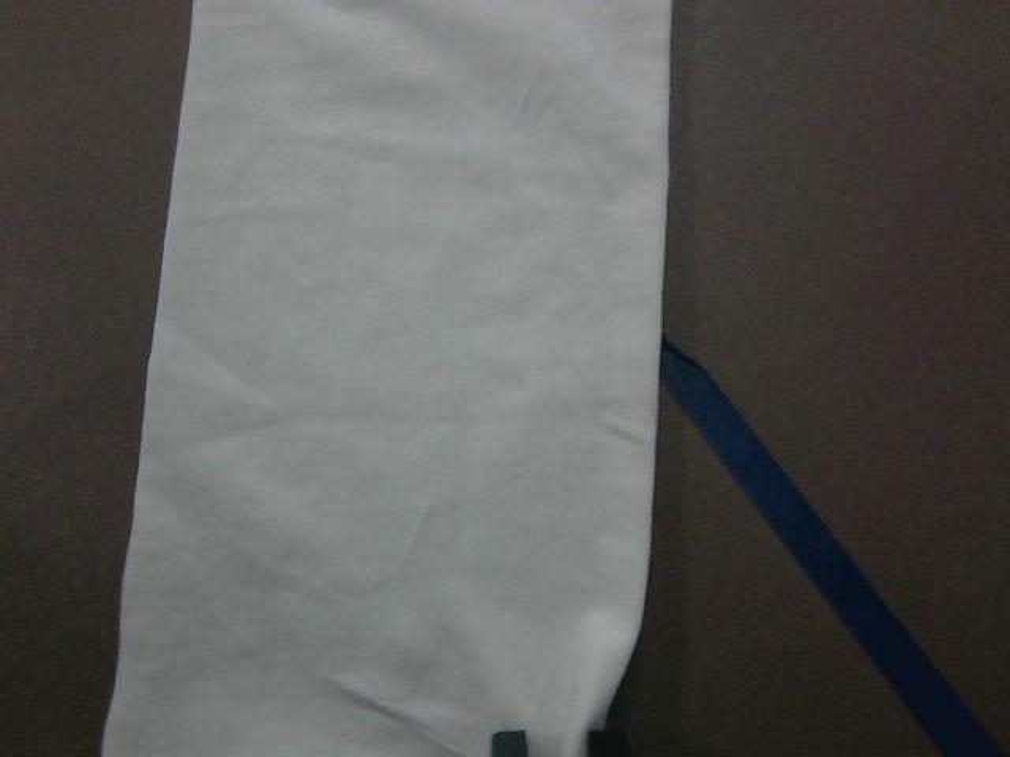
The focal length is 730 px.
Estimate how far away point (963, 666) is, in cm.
15.6
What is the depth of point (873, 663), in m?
0.158
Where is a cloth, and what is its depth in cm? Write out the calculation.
Pixel: (387, 560)
Endpoints: (150, 367), (655, 391)
Span in pixels = √((655 - 150)² + (391 - 367)²) = 506 px
True span ≈ 12.6 cm
Depth = focal length · true span / span in pixels = 730 · 12.6 / 506 = 18.2 cm
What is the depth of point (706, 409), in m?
0.172
